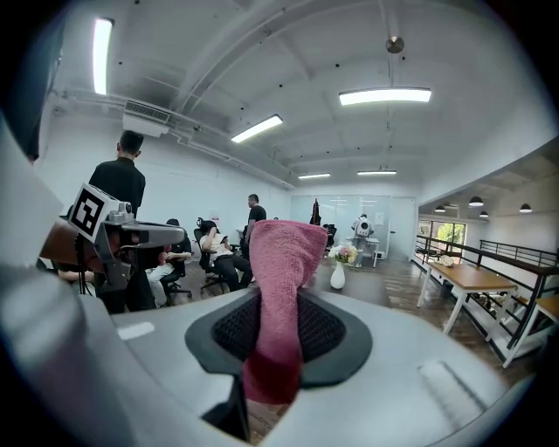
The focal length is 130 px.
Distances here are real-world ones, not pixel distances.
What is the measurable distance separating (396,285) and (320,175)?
12.358ft

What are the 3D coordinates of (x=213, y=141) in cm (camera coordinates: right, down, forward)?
(-156.5, -197.4, 261.4)

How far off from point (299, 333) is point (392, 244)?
5.347 meters

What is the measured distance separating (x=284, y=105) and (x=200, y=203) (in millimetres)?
2956

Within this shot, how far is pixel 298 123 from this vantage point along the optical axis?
272.0 cm

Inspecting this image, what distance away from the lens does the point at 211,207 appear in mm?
3205

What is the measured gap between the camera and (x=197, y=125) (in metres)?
2.059

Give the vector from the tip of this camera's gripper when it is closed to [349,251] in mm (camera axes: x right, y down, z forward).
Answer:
(443, 108, 649)

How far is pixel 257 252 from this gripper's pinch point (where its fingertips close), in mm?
32

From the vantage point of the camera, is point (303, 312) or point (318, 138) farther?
point (318, 138)

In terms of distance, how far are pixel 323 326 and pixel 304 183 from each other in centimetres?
599.9

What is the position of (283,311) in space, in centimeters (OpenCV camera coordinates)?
(0.3, 6.5, 8.9)

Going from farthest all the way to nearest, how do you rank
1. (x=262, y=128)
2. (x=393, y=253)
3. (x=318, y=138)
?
1. (x=393, y=253)
2. (x=318, y=138)
3. (x=262, y=128)

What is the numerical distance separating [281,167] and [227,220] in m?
2.726

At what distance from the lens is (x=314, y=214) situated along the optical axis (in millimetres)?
2780

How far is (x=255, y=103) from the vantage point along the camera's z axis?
2139 mm

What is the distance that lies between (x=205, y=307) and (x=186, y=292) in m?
2.074

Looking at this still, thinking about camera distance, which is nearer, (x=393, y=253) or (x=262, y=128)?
(x=262, y=128)

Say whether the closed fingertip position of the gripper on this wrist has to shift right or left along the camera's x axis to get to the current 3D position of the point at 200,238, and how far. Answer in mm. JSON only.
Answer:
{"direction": "left", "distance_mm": 1172}

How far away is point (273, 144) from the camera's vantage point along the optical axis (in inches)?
148.75

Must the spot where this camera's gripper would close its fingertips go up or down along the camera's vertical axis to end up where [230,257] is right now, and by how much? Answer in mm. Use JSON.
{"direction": "down", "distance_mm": 426}

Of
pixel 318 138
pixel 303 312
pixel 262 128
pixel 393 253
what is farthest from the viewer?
pixel 393 253

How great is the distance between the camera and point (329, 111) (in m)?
2.164

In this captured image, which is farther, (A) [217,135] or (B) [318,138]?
(B) [318,138]

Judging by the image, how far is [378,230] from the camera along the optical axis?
4039mm

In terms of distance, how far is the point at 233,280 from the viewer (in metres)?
1.564

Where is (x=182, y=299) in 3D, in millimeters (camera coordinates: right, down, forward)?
(-1309, 992, 1386)
